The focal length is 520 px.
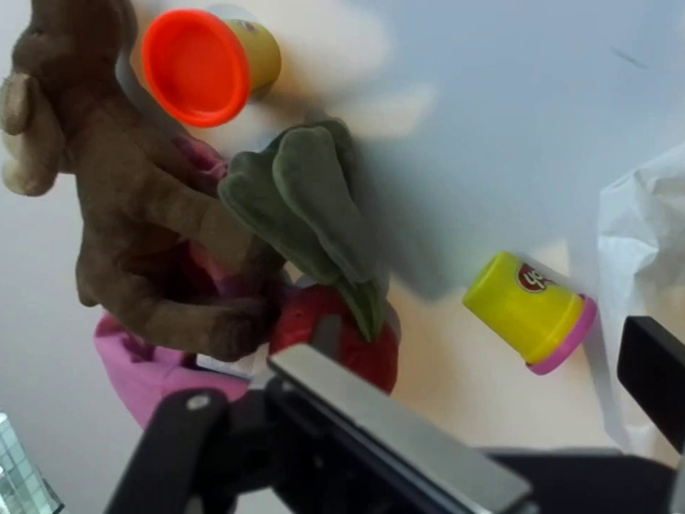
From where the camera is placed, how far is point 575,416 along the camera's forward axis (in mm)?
326

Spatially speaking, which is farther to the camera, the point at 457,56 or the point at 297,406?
the point at 457,56

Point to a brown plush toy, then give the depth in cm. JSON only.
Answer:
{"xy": [132, 178], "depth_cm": 27.6}

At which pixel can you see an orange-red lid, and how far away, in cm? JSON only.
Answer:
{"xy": [196, 67], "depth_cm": 25.0}

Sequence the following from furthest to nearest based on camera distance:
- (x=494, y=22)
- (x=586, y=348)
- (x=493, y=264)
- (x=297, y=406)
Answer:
(x=586, y=348), (x=493, y=264), (x=494, y=22), (x=297, y=406)

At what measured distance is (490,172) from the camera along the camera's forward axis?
275mm

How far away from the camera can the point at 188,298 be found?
0.320 metres

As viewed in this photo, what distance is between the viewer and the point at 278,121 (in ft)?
0.995

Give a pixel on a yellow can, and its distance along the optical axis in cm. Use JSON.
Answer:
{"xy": [519, 310], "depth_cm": 26.3}

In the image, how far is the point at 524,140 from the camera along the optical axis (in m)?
0.262

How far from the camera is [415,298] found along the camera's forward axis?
32.6 cm

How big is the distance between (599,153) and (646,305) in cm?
8.8

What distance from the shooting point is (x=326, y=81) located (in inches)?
11.14

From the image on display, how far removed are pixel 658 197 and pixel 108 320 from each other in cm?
34.1

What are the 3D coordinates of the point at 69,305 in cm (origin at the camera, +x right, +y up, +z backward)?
(-21.5, -3.8, -43.3)

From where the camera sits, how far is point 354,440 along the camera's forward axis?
8.8cm

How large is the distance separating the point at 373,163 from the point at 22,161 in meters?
0.181

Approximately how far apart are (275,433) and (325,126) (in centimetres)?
20.3

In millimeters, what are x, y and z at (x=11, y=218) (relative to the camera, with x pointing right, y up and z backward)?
(-244, 29, -409)

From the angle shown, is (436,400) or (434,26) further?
(436,400)
